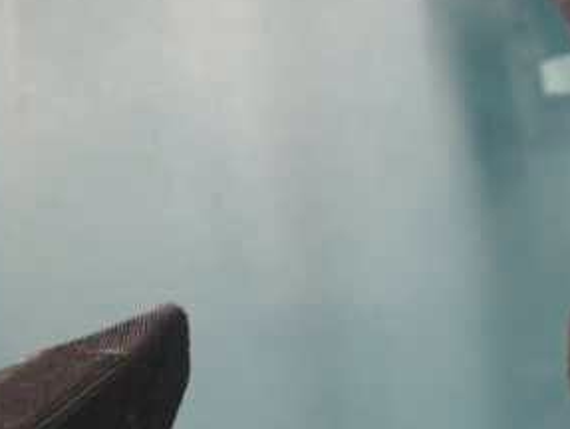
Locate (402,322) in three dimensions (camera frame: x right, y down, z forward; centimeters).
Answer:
(2.1, 1.9, 22.6)

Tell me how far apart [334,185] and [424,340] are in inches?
1.36

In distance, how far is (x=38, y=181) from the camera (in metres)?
0.26

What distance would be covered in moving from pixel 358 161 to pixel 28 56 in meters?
0.07

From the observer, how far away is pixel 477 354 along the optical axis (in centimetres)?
22.0

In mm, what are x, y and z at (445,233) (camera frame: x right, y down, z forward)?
(29, 3, 228)

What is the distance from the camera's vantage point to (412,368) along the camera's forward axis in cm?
22.3

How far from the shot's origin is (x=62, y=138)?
0.853ft

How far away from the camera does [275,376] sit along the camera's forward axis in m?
0.23

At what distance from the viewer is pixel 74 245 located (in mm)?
251

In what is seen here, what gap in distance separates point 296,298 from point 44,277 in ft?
0.17

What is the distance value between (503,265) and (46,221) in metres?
0.09

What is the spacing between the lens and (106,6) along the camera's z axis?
267 mm

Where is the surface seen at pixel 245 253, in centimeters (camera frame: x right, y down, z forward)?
(-0.7, 0.7, 24.0)

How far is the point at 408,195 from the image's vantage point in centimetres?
23.3

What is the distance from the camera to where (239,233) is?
242mm

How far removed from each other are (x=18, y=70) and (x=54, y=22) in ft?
0.04

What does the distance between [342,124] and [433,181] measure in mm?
22
